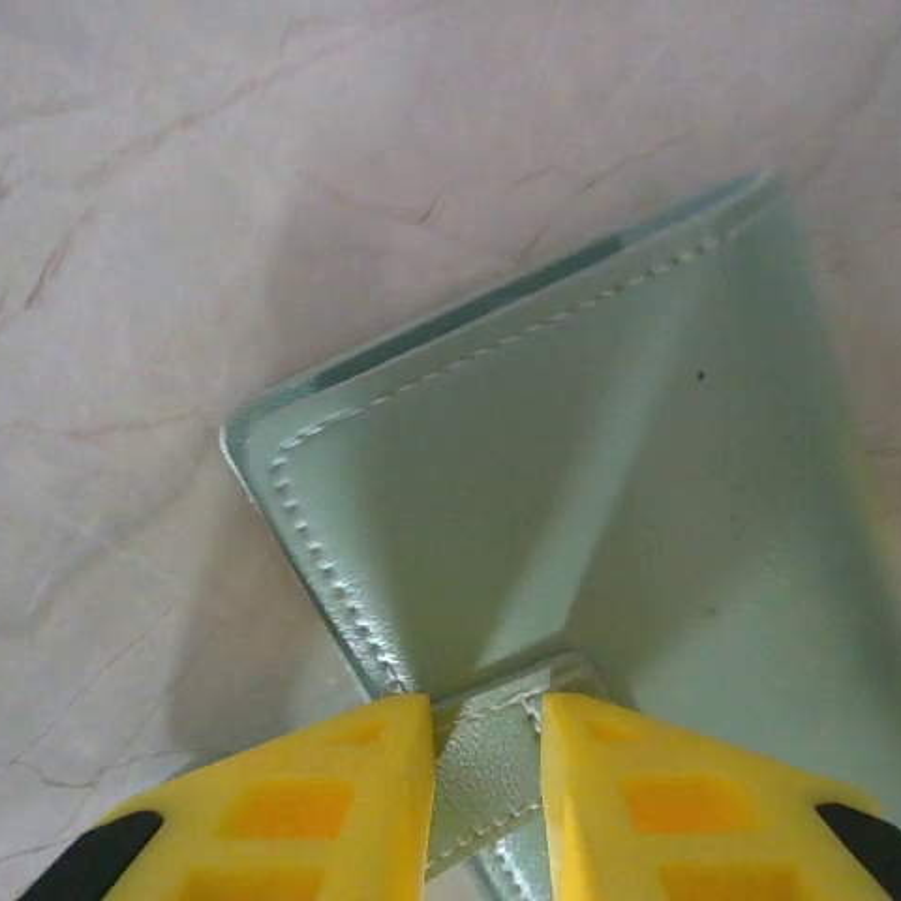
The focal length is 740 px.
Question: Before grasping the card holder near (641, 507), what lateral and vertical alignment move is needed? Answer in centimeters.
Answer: right: 2.1 cm, up: 2.2 cm

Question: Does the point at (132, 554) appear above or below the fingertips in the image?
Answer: above

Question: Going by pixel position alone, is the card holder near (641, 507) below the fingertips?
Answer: no

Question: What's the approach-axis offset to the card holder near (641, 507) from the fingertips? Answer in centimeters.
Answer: 1.8 cm

